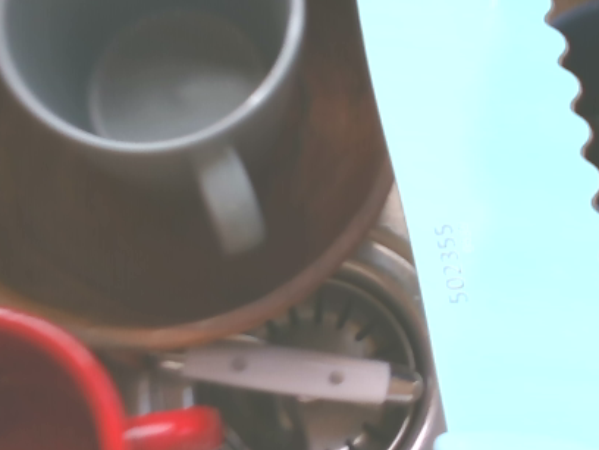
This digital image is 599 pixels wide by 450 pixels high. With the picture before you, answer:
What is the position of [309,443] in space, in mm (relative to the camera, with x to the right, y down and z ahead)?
(4, 83, 343)

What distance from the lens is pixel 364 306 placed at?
353mm

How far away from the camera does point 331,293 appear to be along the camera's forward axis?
355mm

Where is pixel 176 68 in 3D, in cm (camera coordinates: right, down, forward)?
(-4.5, -5.8, 32.7)

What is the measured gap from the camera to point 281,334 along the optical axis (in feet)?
1.161

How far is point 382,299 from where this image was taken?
0.352 metres

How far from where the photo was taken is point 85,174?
0.334 metres

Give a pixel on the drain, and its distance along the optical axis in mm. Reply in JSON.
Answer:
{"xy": [310, 431], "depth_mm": 344}

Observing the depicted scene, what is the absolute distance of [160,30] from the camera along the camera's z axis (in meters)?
0.332

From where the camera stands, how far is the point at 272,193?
336 mm

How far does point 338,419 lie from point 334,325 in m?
0.036

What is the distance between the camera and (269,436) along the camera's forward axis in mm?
344
